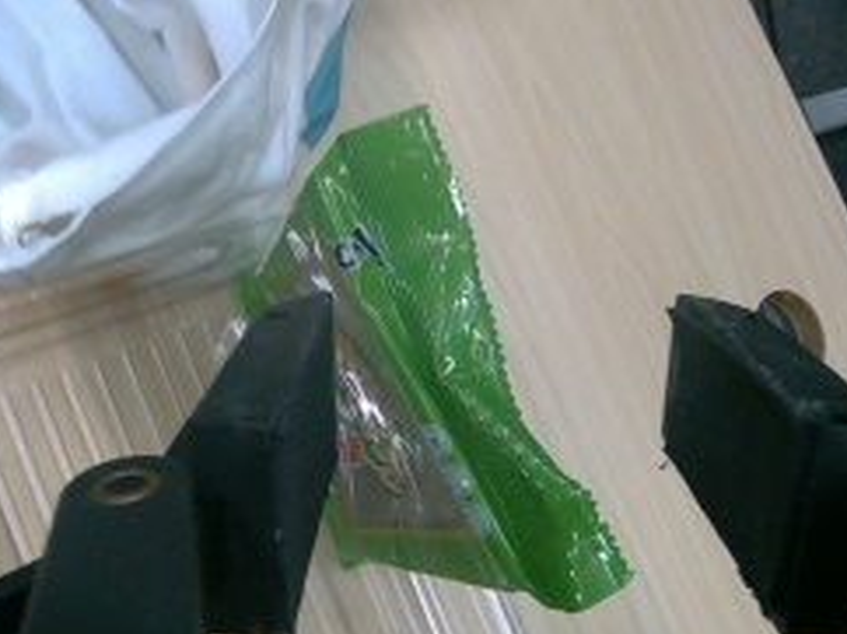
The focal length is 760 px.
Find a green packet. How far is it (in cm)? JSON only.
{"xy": [456, 506], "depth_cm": 17.4}
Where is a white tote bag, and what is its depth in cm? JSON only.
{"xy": [19, 68], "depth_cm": 26.6}
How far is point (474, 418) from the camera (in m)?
0.17
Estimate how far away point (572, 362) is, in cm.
34.7
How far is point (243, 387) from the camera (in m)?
0.08
